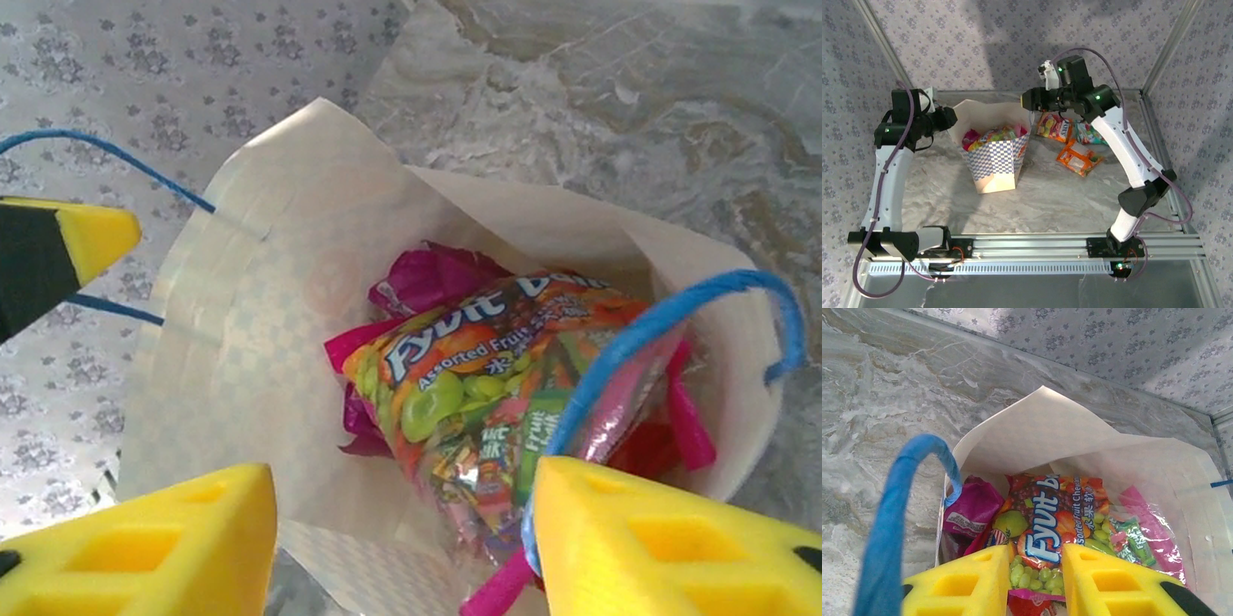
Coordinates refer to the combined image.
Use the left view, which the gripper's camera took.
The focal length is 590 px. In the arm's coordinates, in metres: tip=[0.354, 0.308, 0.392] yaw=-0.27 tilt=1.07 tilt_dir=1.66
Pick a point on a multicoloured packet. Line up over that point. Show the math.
Multicoloured packet: at (486, 356)
Where the gripper would land: (728, 567)
Offset right in the image ≈ -0.070 m
Offset up in the image ≈ 0.101 m
Image right, in the arm's axes = (cos(yaw), sin(yaw)) = (cos(-0.27), sin(-0.27)) = (0.964, -0.267)
Image up, in the arm's axes = (-sin(yaw), cos(yaw)) = (0.267, 0.964)
Move = offset right × image right + offset up × image up = -0.070 × (0.964, -0.267) + 0.101 × (0.267, 0.964) = (-0.041, 0.116) m
New position = tip + move = (0.354, 0.308) + (-0.041, 0.116) = (0.313, 0.424) m
Length of the move = √((-0.041)² + 0.116²) = 0.123 m
Lined up already (within 0.02 m)? 0.123 ≥ 0.02, so no
